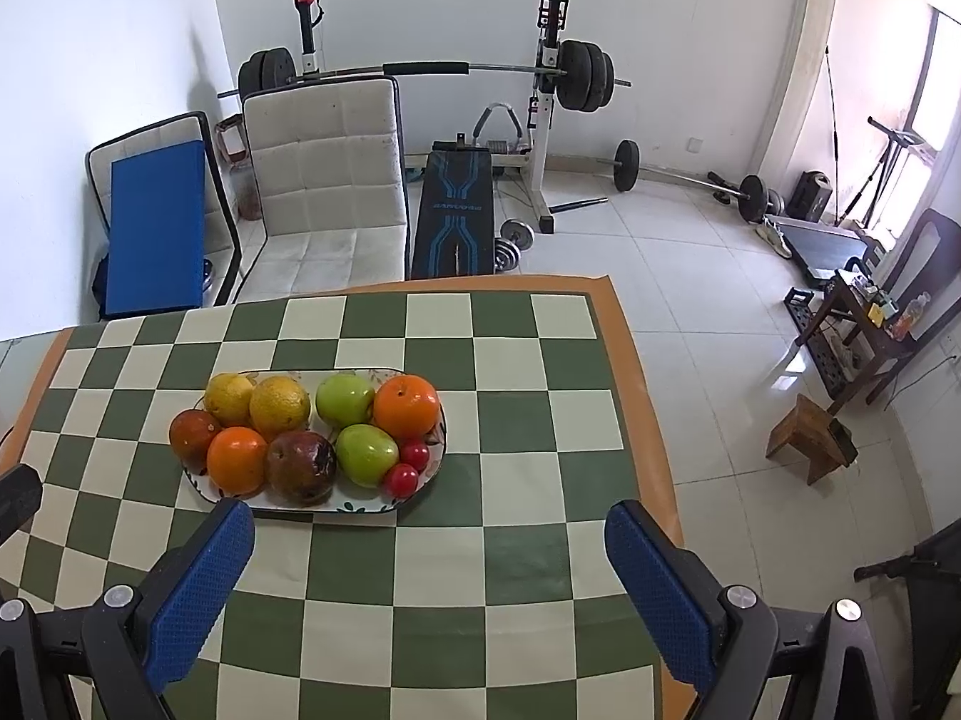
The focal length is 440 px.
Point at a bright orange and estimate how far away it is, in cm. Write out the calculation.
Location: (404, 406)
Opposite edges: (373, 406), (439, 406)
Size in pixels = 439 - 373 = 66 px
Physical size ≈ 6.0 cm
Depth = focal length * physical size / size in pixels = 440 * 6.0 / 66 = 40.0 cm
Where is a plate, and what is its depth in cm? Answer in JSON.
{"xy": [353, 500], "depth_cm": 38.8}
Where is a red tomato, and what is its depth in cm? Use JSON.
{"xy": [413, 452], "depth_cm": 39.0}
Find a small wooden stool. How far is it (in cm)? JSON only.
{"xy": [801, 429], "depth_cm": 98.9}
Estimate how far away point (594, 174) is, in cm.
214.9
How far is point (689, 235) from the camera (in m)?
1.836
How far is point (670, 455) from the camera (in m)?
1.178
